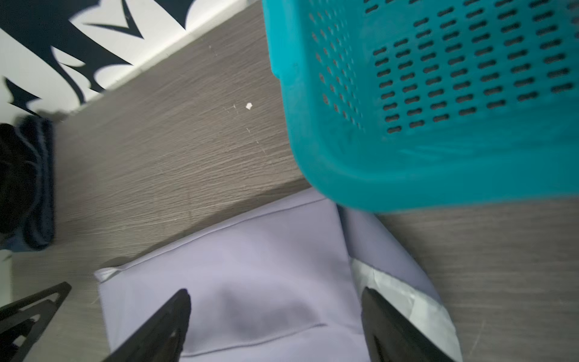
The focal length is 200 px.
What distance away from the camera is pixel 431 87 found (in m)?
0.150

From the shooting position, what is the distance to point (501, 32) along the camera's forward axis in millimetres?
136

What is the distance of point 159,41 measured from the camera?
30.8 cm

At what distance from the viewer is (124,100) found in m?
0.335

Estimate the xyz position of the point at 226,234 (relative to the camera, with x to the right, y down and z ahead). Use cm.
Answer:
(-5.7, 5.3, 21.9)

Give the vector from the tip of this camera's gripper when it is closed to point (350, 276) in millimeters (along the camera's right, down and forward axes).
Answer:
(55, 18, 63)

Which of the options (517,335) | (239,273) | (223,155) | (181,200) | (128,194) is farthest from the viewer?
(128,194)

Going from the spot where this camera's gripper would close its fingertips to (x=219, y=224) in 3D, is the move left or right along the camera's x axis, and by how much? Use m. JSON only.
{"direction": "left", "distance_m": 0.067}

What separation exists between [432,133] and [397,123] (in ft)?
0.079

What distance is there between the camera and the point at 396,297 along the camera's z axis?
0.481 ft

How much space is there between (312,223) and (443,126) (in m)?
0.119

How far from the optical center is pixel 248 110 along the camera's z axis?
22.6cm

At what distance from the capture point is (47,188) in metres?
0.403

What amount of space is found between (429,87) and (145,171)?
34.8 centimetres

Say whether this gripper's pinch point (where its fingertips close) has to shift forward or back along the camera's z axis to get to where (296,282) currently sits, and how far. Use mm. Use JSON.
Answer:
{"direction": "forward", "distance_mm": 75}

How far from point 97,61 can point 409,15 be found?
0.439 metres

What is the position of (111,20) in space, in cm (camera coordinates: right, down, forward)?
(-22.5, -20.3, 27.0)

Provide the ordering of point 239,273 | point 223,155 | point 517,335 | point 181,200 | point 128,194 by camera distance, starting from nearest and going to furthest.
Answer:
point 517,335, point 239,273, point 223,155, point 181,200, point 128,194

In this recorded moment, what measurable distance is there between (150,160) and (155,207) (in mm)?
65

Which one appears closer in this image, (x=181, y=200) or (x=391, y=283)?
(x=391, y=283)

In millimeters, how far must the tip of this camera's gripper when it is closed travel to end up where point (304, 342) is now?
99

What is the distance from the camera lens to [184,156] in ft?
0.876

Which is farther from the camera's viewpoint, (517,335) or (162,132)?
(162,132)

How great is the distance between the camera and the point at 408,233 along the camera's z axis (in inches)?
6.08

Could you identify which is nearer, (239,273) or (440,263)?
(440,263)

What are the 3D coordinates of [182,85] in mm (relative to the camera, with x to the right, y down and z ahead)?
(-132, -123, 277)
